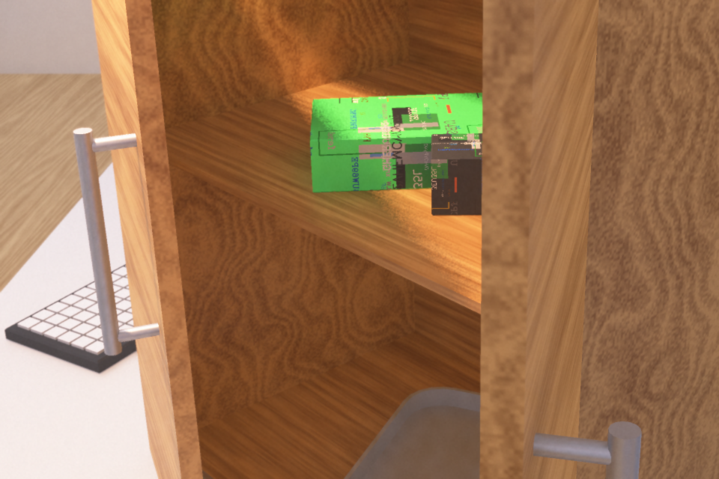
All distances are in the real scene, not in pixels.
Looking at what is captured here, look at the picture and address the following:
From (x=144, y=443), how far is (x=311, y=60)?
1.161 ft

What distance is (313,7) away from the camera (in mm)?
976

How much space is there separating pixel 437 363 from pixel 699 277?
18.66 inches

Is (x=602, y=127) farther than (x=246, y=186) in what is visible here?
No

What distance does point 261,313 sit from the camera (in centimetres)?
104.0

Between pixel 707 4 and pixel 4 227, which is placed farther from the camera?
pixel 4 227

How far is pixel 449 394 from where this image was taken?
3.419 ft

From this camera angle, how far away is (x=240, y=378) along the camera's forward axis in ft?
3.435

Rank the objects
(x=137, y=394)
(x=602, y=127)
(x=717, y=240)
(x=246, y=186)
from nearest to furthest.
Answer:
(x=602, y=127) < (x=717, y=240) < (x=246, y=186) < (x=137, y=394)

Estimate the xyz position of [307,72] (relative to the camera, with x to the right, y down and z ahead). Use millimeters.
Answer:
(-43, -137, 992)

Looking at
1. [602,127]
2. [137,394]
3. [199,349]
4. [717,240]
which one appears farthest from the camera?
[137,394]

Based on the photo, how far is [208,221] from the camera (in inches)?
38.30

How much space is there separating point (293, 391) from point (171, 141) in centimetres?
29.4

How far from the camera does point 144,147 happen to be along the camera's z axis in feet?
2.264

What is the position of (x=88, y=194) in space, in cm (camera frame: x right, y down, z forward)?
(-16.1, -2.7, 71.6)

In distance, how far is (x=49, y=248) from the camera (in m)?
1.399

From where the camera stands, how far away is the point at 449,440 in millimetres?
999

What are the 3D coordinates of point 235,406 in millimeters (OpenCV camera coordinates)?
(-108, 146, 1053)

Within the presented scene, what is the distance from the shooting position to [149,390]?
3.013 ft

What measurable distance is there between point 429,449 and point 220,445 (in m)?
0.175

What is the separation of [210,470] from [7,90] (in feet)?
11.991

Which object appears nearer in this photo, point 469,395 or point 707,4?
point 707,4

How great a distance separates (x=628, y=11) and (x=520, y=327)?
245mm
